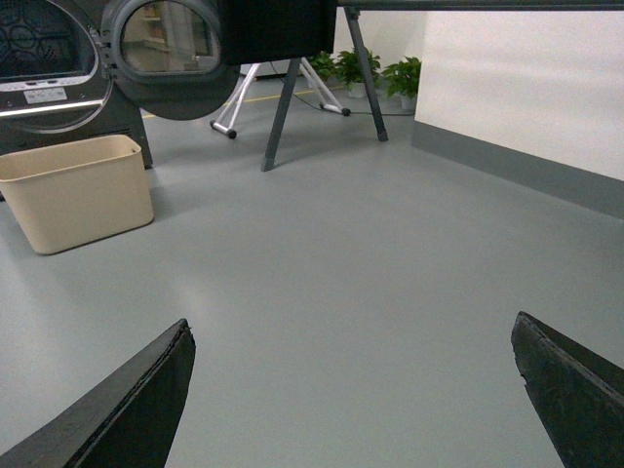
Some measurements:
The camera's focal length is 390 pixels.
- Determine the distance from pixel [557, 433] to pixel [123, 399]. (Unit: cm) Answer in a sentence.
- The distance separating pixel [557, 433] and pixel [123, 399] is roughly 9 cm.
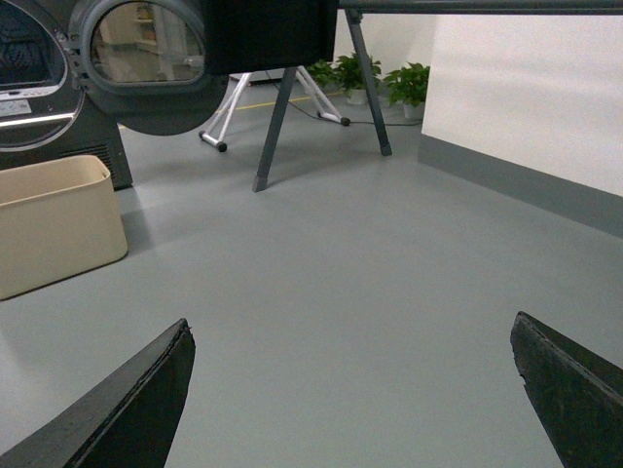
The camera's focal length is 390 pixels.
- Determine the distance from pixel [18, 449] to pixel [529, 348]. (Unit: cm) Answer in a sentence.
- The distance separating pixel [18, 449] and pixel [529, 348] is roughly 10 cm.
